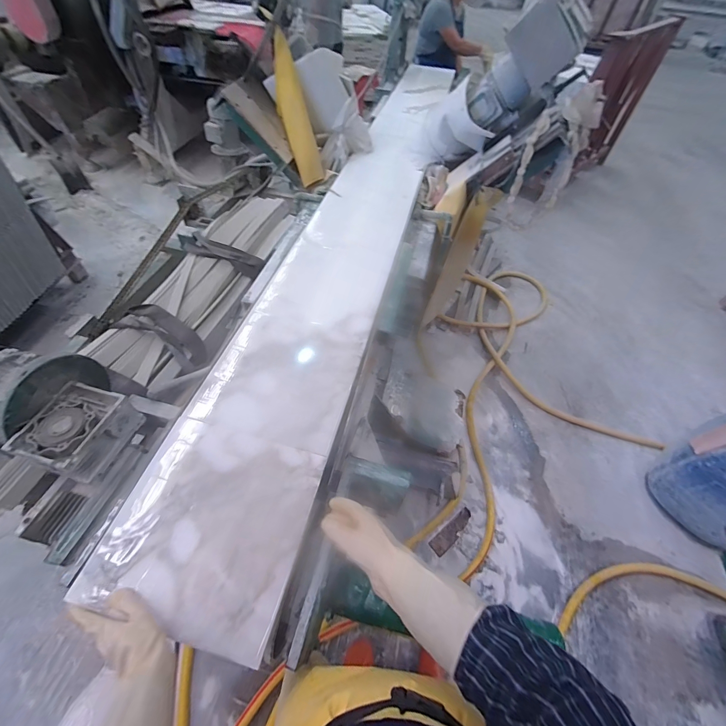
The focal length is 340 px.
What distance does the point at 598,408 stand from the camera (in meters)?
1.578

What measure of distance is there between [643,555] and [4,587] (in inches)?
85.19

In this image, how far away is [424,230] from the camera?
1180mm

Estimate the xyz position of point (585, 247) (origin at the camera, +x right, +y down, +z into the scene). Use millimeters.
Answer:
(1434, -744, 2167)

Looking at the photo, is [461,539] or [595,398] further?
[595,398]

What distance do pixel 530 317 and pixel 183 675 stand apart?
2.045m

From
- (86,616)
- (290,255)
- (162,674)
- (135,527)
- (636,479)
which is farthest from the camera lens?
(636,479)

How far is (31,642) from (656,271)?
3297 mm

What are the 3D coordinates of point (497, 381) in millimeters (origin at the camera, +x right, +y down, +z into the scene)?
(663, 93, 1657)

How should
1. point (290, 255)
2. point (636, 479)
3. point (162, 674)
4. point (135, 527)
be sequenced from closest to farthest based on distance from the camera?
1. point (162, 674)
2. point (135, 527)
3. point (290, 255)
4. point (636, 479)

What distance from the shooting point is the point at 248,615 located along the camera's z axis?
0.484m

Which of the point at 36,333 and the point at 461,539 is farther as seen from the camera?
the point at 36,333

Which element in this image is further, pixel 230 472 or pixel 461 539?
pixel 461 539

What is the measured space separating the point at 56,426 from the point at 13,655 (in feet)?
3.289

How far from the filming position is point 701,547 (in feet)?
4.017

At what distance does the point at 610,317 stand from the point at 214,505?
2.261 metres

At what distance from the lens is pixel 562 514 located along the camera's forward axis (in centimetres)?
131.6

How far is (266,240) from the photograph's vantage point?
1163 mm

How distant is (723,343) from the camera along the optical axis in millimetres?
1775

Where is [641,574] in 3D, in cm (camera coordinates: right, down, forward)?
(98.8, 75.1, 119.4)

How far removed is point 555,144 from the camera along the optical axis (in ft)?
3.391

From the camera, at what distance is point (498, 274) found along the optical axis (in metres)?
2.061

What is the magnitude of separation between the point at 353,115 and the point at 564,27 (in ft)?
2.328
